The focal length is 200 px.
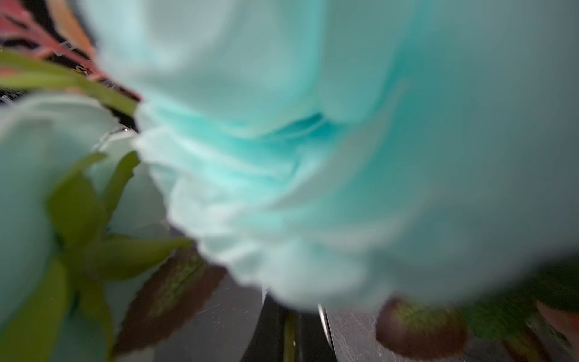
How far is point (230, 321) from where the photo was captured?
445 mm

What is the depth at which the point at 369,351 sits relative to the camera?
35.3cm

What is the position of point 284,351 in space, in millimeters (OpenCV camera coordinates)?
(0, 52, 64)

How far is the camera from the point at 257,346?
5.8 cm

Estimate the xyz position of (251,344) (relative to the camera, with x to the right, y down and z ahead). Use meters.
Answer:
(-0.010, 0.047, 0.060)

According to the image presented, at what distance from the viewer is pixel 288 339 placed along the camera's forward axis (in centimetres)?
6.6

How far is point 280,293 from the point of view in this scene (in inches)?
2.92

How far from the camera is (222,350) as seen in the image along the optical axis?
0.413 metres

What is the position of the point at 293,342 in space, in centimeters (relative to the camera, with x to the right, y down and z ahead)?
(0.3, 4.9, 6.3)

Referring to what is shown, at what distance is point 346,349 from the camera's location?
36.2 cm

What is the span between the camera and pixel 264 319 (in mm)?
67

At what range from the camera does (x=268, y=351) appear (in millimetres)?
57
